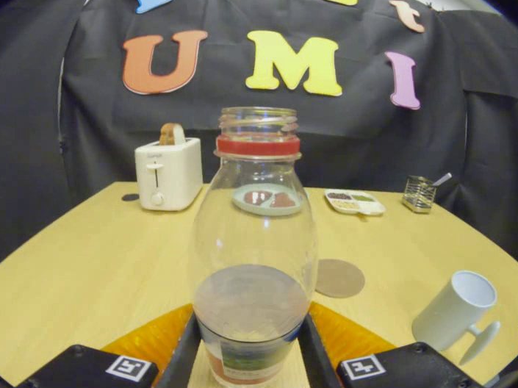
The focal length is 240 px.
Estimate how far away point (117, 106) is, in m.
0.705
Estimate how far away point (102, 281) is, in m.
0.298
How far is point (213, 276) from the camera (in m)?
0.094
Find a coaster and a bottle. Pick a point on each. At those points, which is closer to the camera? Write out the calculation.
Coaster: at (340, 278), depth ≈ 33.7 cm
Bottle: at (252, 258), depth ≈ 8.9 cm
Comparison: 8.9 < 33.7
Closer: bottle
